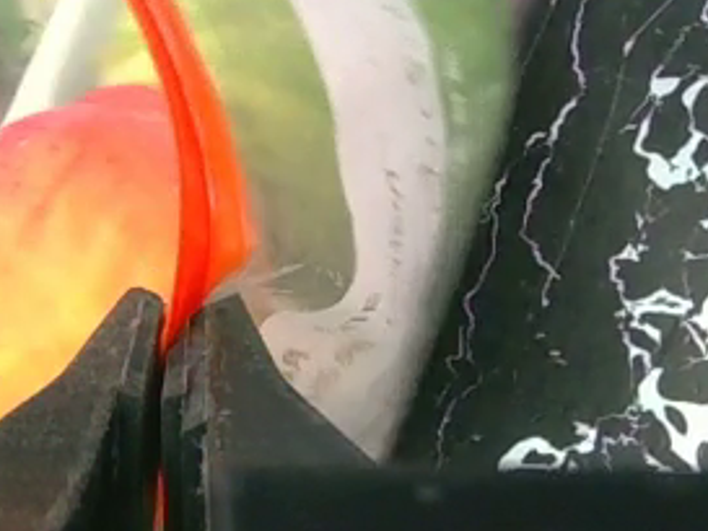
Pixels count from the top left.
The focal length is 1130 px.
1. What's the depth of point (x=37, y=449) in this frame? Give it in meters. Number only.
0.091
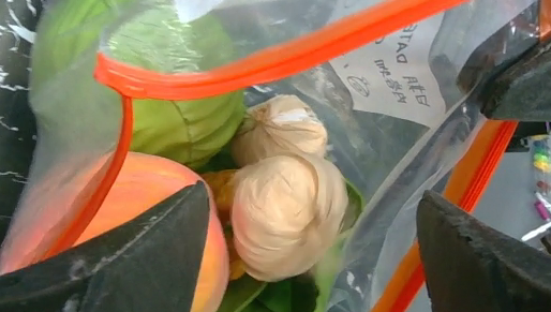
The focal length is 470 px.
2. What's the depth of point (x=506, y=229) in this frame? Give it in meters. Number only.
0.682
